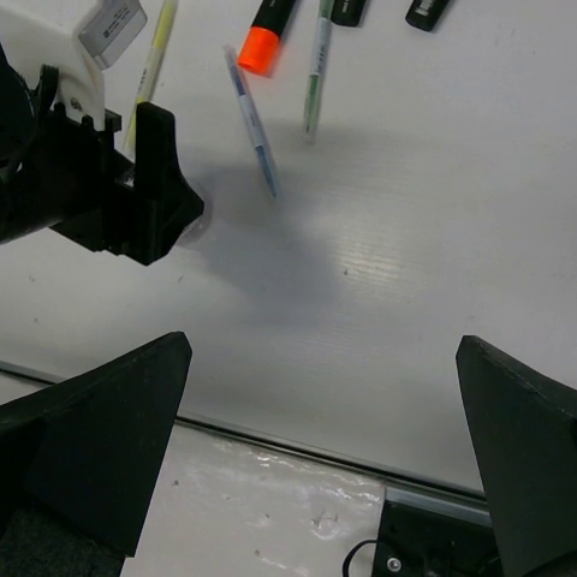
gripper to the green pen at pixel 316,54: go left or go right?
left
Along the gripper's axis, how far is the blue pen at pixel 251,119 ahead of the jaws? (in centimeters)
roughly 27 centimeters
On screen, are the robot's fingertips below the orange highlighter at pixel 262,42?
yes
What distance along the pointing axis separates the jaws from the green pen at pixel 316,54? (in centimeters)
roughly 30 centimeters
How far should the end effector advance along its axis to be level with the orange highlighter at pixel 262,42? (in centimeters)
roughly 32 centimeters
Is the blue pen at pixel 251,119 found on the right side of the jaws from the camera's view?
no
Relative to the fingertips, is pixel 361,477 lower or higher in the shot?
lower
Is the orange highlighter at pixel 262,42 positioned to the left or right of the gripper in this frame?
left
